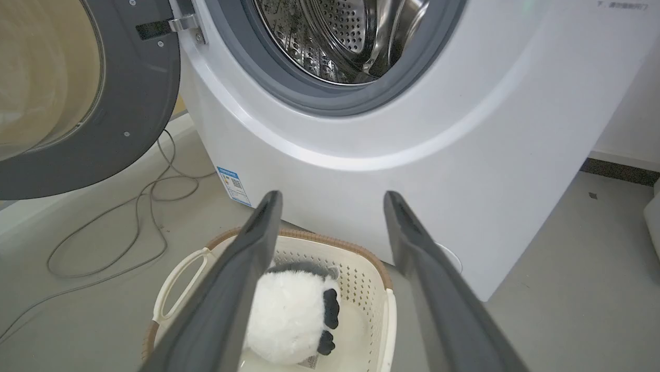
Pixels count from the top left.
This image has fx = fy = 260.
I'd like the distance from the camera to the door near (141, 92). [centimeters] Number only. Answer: 37.3
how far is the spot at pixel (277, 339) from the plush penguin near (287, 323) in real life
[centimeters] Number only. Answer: 2.6
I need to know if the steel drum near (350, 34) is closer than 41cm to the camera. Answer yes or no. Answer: No
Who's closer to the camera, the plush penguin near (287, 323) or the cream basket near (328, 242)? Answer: plush penguin
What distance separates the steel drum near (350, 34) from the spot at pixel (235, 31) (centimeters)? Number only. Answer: 37.7
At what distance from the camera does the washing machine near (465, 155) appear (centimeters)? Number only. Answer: 28.2
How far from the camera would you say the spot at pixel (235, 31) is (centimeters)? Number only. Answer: 35.9
